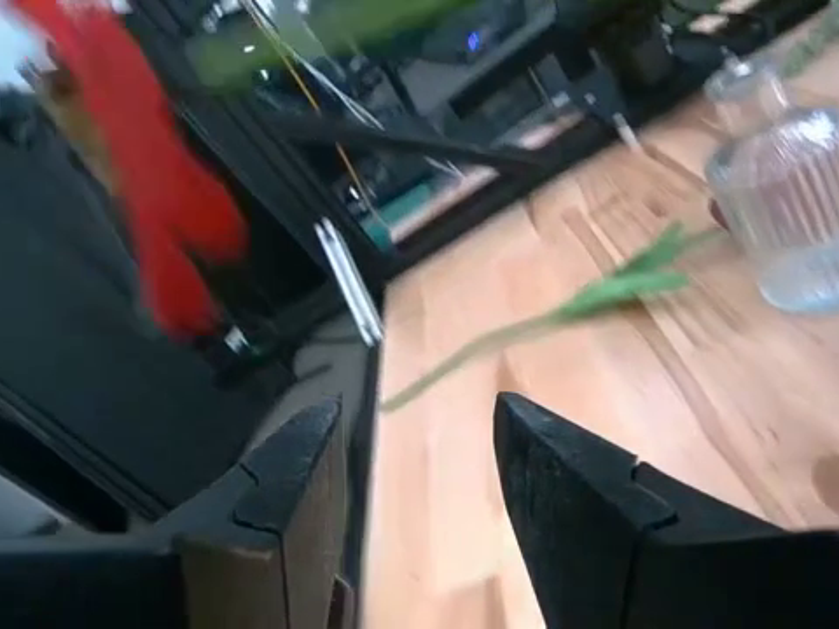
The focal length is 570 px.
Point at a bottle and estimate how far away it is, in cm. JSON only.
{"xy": [785, 173], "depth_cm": 25.4}
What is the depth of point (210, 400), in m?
2.512
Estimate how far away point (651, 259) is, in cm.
40.0
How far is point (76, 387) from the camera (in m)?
2.105
